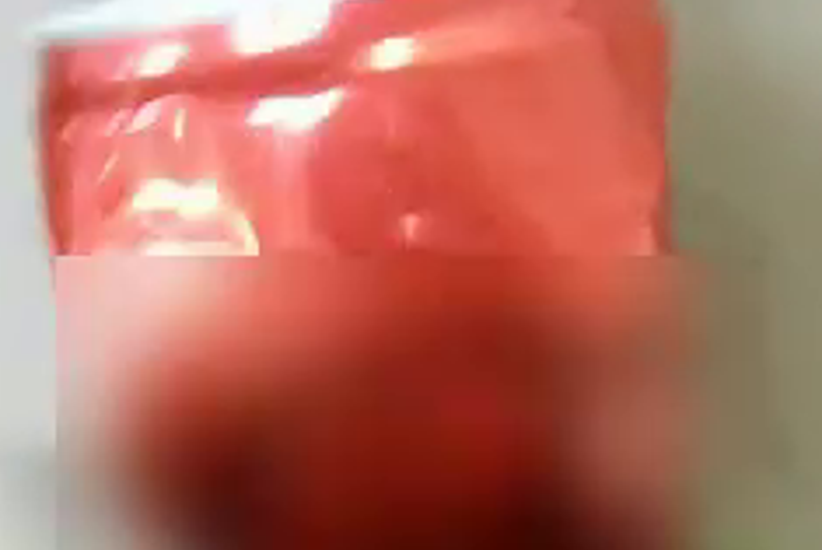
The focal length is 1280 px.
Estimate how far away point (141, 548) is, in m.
0.099
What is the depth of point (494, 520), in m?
0.099
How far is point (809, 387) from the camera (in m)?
0.144
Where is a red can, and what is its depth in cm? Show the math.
Location: (355, 110)
Endpoints: (108, 456), (688, 424)
Size in the image = √((688 - 108)² + (456 - 424)²) = 581 px
Physical size ≈ 4.7 cm
Depth = focal length × physical size / size in the image = 1280 × 4.7 / 581 = 10.4 cm
